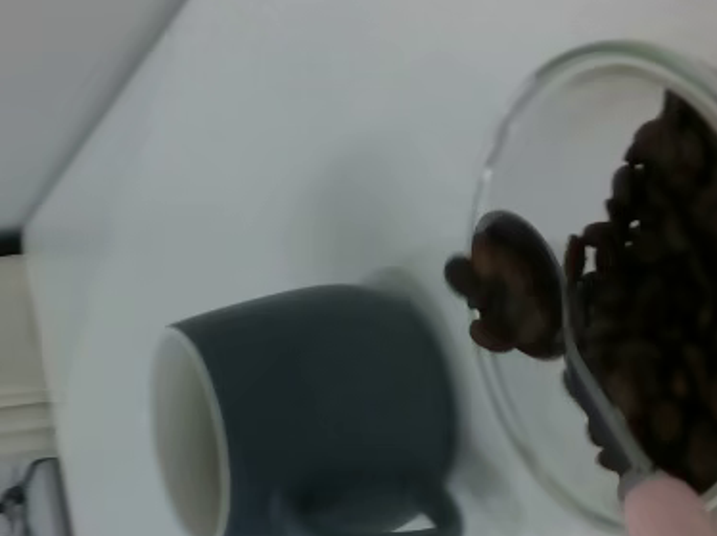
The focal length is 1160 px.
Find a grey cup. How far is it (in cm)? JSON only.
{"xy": [307, 422], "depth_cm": 37.3}
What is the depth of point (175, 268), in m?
0.644
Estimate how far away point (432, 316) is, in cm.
40.9
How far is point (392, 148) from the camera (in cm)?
41.9
